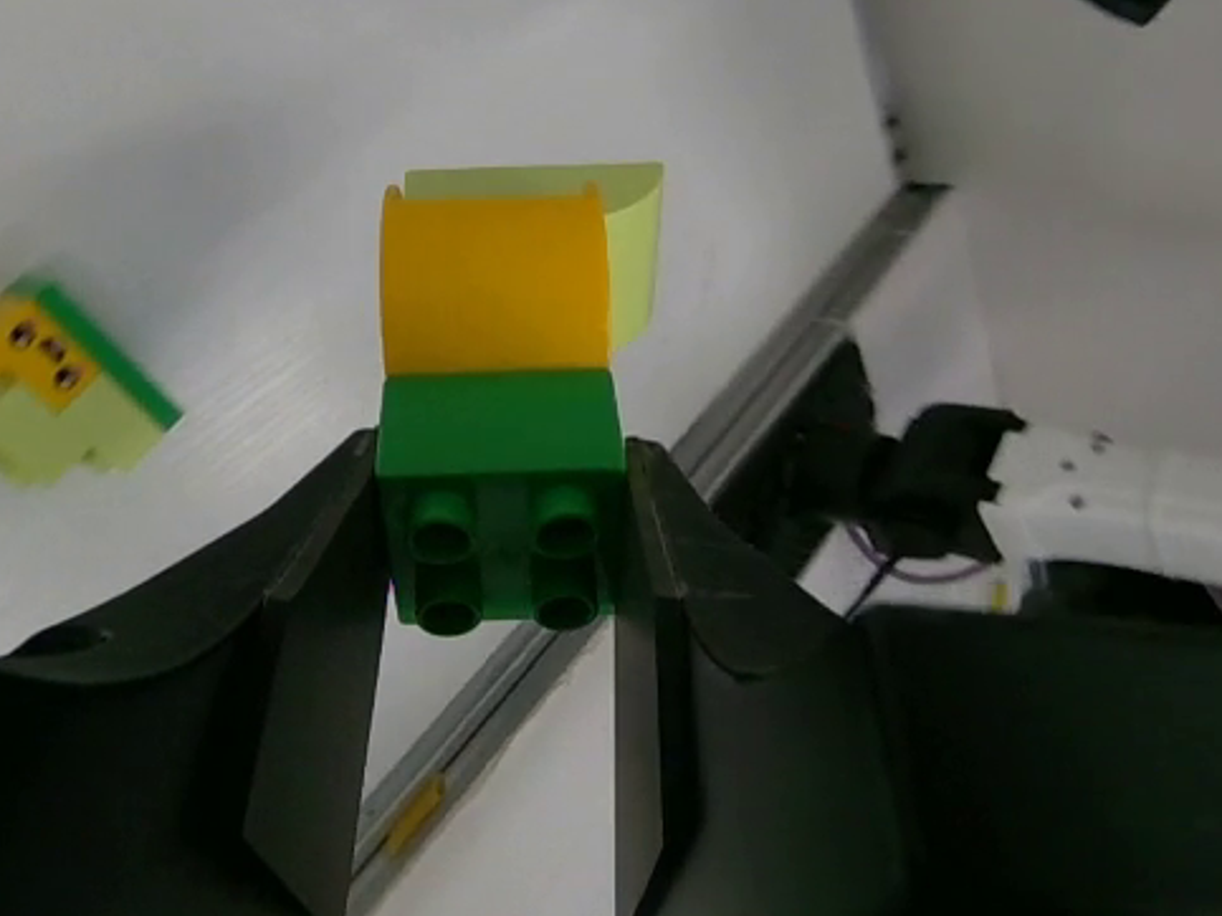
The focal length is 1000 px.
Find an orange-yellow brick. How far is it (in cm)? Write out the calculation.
Location: (494, 284)
Edges: (383, 282), (608, 282)
Span in pixels = 608 - 383 = 225 px
True span: about 3.1 cm
Distance from the camera = focal length * true span / span in pixels = 1000 * 3.1 / 225 = 13.8 cm
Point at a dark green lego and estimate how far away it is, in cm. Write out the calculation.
Location: (502, 469)
Edges: (497, 375), (508, 617)
Span in pixels = sqrt((508 - 497)^2 + (617 - 375)^2) = 242 px
True span: about 3.3 cm
Distance from the camera = focal length * true span / span in pixels = 1000 * 3.3 / 242 = 13.6 cm
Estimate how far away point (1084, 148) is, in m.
0.702
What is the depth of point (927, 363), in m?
0.787
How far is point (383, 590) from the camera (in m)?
0.133
